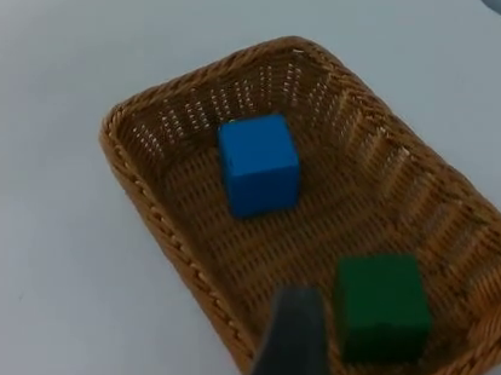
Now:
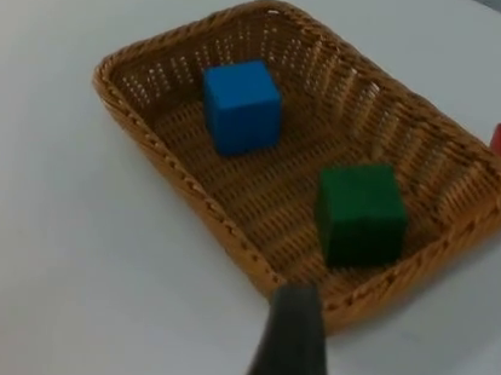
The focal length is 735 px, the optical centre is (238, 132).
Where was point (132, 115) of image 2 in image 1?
[139, 182]
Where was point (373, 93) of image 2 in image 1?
[402, 158]
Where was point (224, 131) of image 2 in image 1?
[238, 196]
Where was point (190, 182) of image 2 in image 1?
[196, 269]
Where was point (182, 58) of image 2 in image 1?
[197, 103]
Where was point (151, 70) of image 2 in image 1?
[164, 117]
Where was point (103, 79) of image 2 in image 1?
[110, 135]
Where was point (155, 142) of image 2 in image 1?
[161, 216]
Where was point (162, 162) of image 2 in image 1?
[167, 243]
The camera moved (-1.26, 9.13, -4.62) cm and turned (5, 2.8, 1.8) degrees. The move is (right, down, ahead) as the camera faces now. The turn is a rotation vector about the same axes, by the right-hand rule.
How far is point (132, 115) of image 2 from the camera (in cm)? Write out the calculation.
Same point in image 1: (139, 182)
Lens distortion: small
With the camera's turn undone = (139, 182) rotated by (-5, -2.8, -1.8) degrees = (104, 251)
Shift in y = 251 - 115 = 136 px
Pixels from centre = 251 - 132 = 119 px
Depth = (focal length * move down - pixels from centre * move ahead) / shift = (735 * 9.13 - 119 * (-4.62)) / 136 = (6710.55 - (-549.78)) / 136 = 7260.33 / 136 = 53.4 cm
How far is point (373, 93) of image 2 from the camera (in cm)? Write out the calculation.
Same point in image 1: (402, 158)
Lens distortion: small
With the camera's turn undone = (402, 158) rotated by (-5, -2.8, -1.8) degrees = (367, 217)
Shift in y = 217 - 93 = 124 px
Pixels from centre = 217 - 132 = 85 px
Depth = (focal length * move down - pixels from centre * move ahead) / shift = (735 * 9.13 - 85 * (-4.62)) / 124 = (6710.55 - (-392.7)) / 124 = 7103.25 / 124 = 57.3 cm
